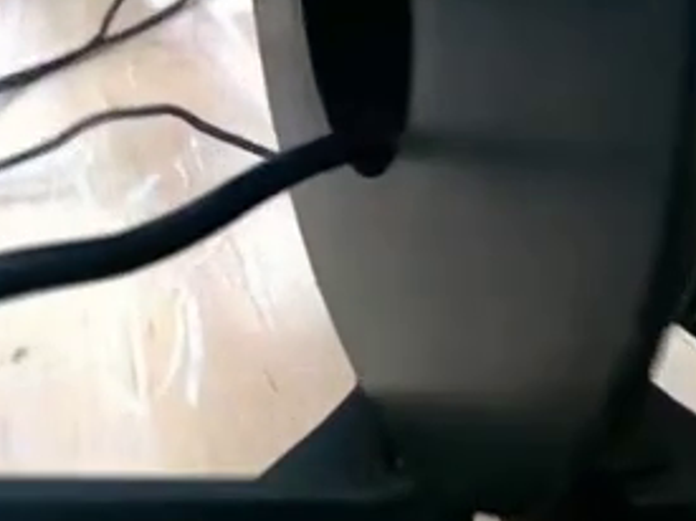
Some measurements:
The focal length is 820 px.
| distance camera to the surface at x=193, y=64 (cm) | 24.3 |
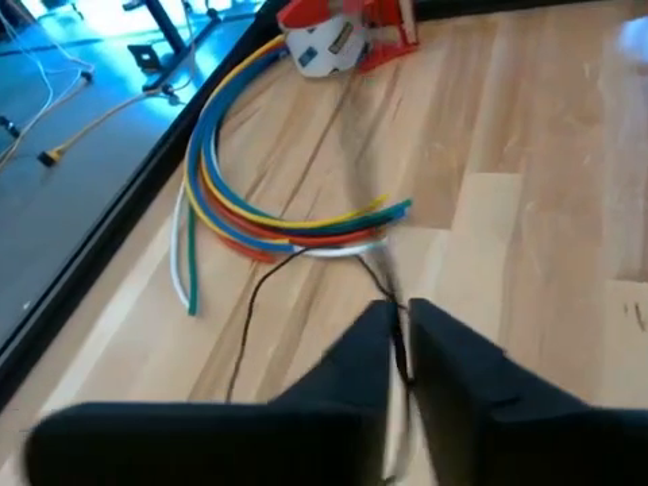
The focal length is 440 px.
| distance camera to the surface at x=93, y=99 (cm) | 281.8 |
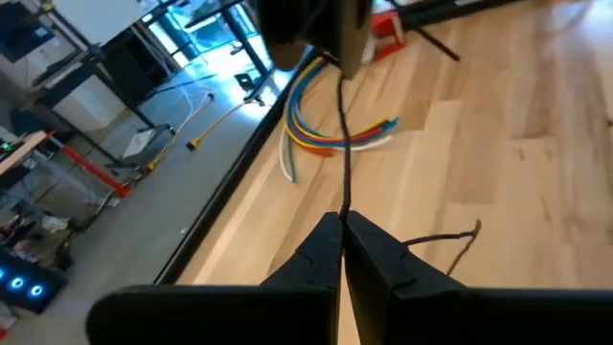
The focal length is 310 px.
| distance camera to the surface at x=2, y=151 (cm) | 235.6 |
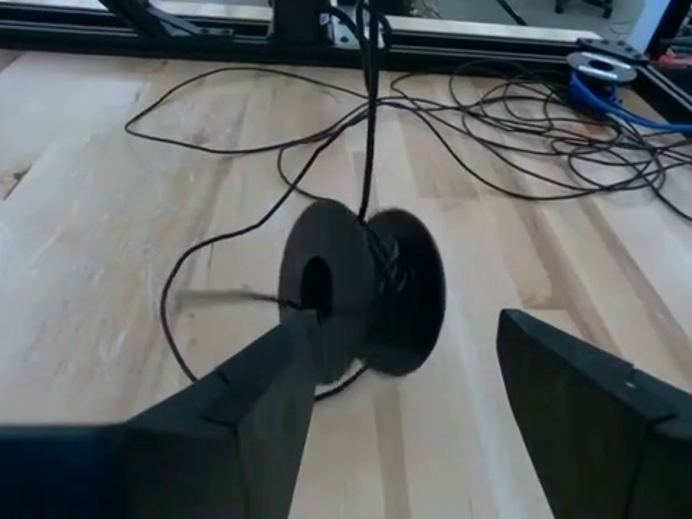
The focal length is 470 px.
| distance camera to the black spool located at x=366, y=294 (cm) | 15.6 |
